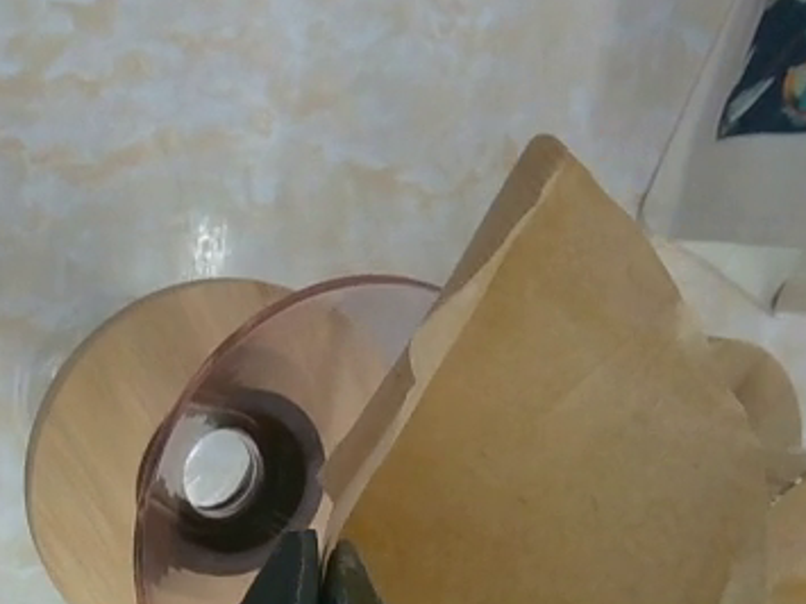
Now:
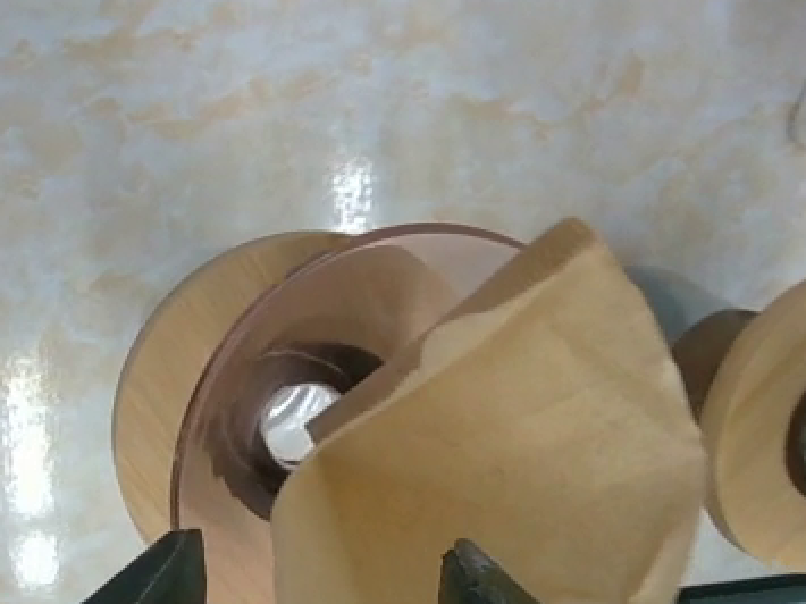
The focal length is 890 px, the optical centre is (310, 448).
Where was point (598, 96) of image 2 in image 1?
[477, 172]
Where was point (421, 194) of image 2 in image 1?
[314, 252]
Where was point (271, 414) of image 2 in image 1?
[187, 461]
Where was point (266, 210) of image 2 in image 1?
[165, 259]
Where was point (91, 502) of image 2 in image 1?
out of view
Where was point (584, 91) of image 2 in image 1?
[465, 167]
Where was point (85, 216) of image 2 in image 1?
out of view
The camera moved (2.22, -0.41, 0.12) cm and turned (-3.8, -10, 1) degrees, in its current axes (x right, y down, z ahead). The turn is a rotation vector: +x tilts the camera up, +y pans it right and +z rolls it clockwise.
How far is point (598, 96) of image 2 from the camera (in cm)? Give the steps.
Same point in image 1: (477, 172)
Lens distortion: small
Corrected for the turn = (477, 172) rotated by (3.8, 10, -1) degrees = (645, 85)
Disparity in x = 645 - 598 = 47 px
Pixels from centre = 645 - 310 = 335 px
Depth = (focal length × move right - pixels from centre × move ahead) / disparity = (890 × 2.22 - 335 × 0.12) / 47 = (1975.8 - 40.2) / 47 = 1935.6 / 47 = 41.2 cm
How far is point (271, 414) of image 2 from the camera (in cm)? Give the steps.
Same point in image 1: (187, 461)
Lens distortion: small
Corrected for the turn = (187, 461) rotated by (3.8, 10, -1) degrees = (343, 403)
Disparity in x = 343 - 271 = 72 px
Pixels from centre = 343 - 310 = 33 px
Depth = (focal length × move right - pixels from centre × move ahead) / disparity = (890 × 2.22 - 33 × 0.12) / 72 = (1975.8 - 3.96) / 72 = 1971.84 / 72 = 27.4 cm
